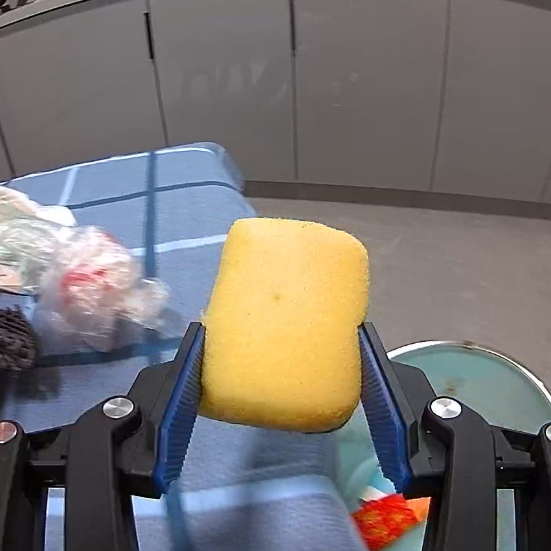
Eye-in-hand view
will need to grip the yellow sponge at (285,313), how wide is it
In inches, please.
About 1.8 in

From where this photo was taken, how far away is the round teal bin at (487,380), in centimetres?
About 32.2 cm

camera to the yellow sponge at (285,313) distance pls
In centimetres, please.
About 11.6 cm

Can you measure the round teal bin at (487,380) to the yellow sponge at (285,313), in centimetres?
About 30.6 cm

